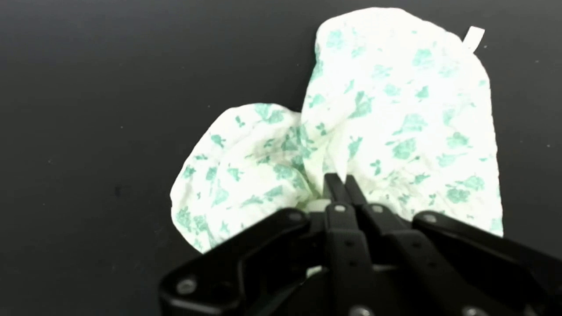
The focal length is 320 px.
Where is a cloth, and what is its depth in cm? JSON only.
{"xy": [395, 123], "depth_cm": 18.0}
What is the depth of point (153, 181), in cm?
24.5
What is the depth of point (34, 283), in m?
0.29
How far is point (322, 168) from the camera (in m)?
0.18
